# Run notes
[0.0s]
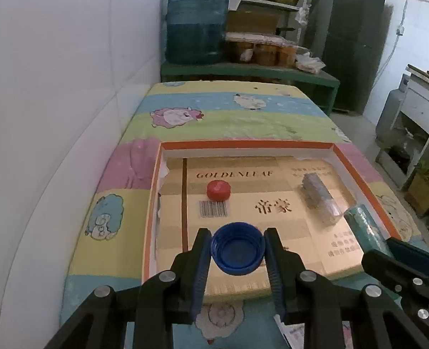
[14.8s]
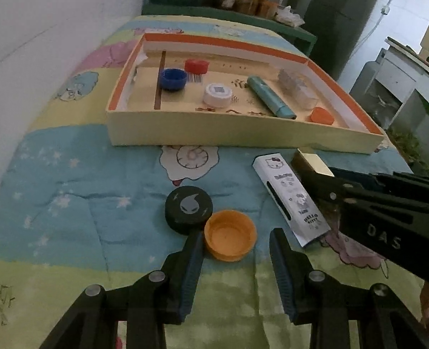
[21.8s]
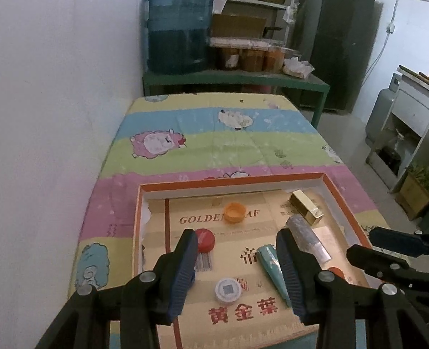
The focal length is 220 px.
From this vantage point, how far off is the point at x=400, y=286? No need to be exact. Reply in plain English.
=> It's 8cm away.
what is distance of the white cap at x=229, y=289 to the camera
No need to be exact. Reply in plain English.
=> The camera is 21cm from the white cap at x=229, y=289.
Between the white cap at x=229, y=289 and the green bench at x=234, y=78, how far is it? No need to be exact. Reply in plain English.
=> The distance is about 79cm.
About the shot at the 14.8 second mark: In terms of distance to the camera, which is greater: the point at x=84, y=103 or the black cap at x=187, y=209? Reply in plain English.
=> I think the point at x=84, y=103.
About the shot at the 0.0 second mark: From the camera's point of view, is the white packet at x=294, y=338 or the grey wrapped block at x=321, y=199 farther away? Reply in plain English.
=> The grey wrapped block.
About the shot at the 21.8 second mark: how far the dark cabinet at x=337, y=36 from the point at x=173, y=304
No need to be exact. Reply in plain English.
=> Close to 215cm.
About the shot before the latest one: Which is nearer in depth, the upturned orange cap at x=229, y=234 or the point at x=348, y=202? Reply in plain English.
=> The point at x=348, y=202, it seems.
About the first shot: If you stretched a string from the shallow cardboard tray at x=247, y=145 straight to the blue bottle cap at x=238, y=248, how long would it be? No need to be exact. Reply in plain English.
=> 24cm or so.
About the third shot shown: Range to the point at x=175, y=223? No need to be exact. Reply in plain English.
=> About 29cm from the camera.
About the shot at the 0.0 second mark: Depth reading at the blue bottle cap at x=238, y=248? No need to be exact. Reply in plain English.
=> 12cm or so.
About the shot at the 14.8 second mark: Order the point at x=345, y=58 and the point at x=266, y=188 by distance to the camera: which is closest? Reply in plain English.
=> The point at x=266, y=188, by the look of it.
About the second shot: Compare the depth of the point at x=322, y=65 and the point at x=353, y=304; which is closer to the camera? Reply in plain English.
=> Closer: the point at x=353, y=304
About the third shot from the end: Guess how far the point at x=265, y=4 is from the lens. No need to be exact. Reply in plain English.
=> It's 147cm away.
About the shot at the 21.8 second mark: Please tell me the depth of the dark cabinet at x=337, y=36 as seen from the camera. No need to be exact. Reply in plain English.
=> Roughly 142cm from the viewpoint.
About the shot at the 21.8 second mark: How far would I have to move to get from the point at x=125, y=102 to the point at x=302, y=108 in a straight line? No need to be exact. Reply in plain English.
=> Around 178cm.
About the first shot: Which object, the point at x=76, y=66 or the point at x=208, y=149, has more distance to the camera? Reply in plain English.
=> The point at x=208, y=149, it's more distant.
